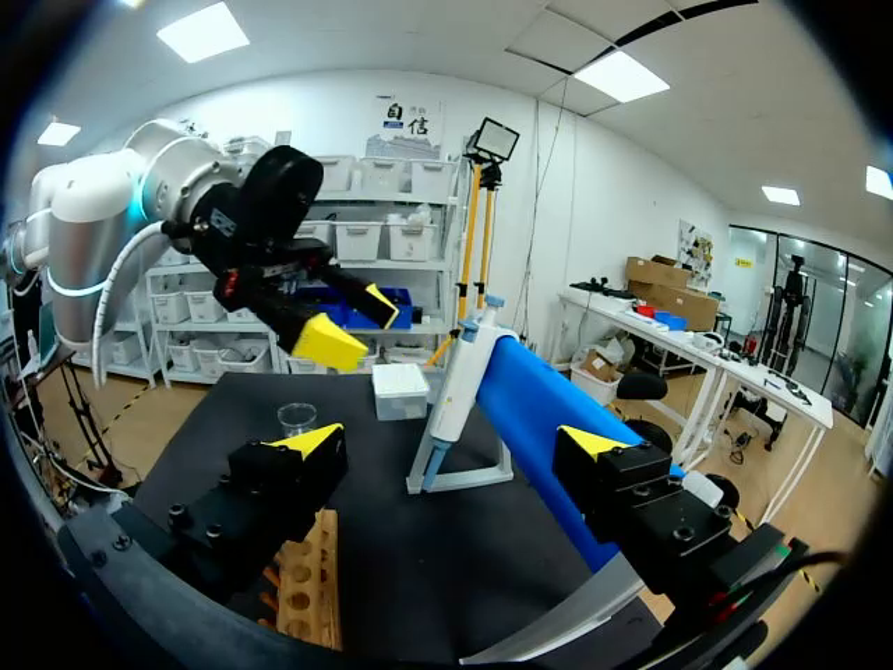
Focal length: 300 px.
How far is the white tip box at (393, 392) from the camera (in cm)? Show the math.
Physical span: about 10.2 cm
Endpoints: (374, 392), (427, 392)
Span in the image = 427 - 374 = 53 px
Depth = focal length * physical span / span in the image = 300 * 10.2 / 53 = 57.7 cm
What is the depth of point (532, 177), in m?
2.34
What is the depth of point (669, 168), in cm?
268.0
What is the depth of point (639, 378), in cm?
120.2
